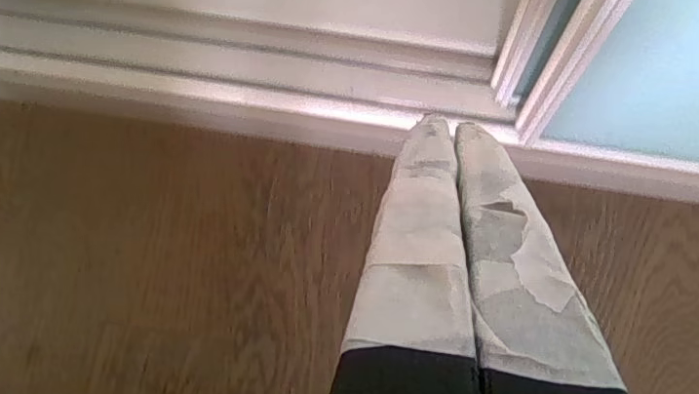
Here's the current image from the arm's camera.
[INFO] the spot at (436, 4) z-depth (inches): 26.2
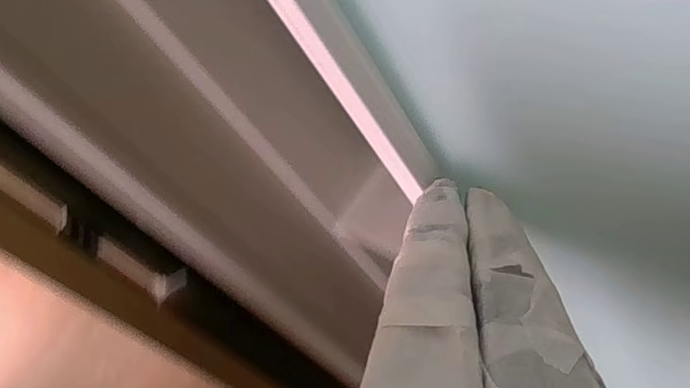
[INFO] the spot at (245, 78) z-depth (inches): 23.4
